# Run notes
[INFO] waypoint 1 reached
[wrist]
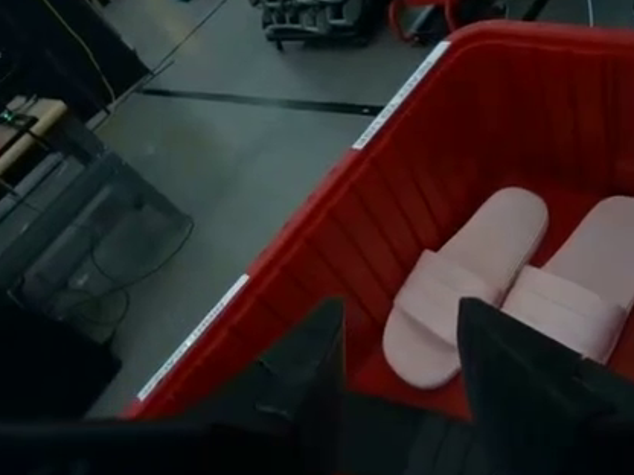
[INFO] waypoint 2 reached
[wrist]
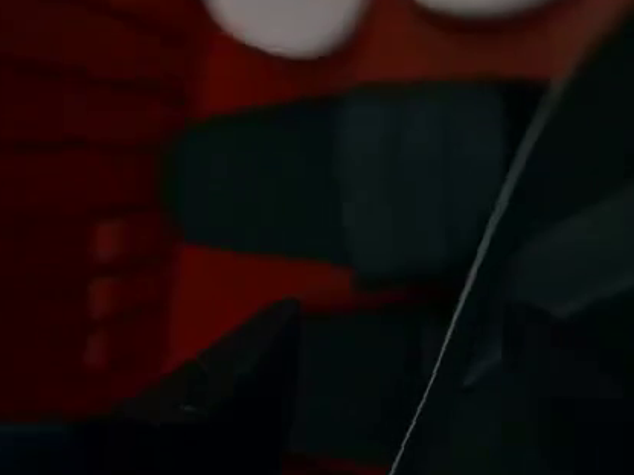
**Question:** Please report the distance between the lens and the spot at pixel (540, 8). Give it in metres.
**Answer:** 0.218

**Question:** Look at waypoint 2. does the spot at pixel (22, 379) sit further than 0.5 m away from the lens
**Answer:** No.

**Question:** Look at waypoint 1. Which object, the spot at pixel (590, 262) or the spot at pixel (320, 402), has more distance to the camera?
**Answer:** spot at pixel (590, 262)

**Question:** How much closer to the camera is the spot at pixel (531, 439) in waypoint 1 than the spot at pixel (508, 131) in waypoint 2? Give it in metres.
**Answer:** 0.127

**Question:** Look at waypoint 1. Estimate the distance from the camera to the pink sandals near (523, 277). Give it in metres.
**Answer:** 0.450

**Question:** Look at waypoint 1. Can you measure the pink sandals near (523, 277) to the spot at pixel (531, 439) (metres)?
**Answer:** 0.414

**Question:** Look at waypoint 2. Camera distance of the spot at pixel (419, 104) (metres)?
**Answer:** 0.207

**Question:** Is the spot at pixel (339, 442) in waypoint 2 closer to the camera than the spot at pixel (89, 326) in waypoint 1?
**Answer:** Yes.

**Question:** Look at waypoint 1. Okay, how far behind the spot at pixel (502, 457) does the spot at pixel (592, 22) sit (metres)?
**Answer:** 1.911

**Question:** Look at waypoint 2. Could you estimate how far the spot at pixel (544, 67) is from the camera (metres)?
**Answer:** 0.226

